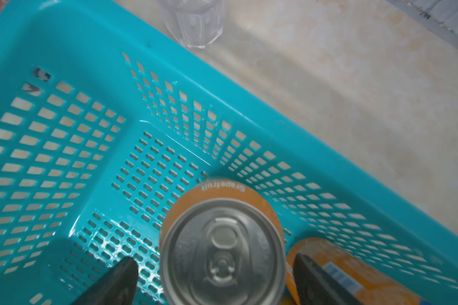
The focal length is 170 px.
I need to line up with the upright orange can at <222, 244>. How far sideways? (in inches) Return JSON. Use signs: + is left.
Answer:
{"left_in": -0.1}
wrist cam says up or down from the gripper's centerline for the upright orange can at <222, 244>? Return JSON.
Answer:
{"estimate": "up"}
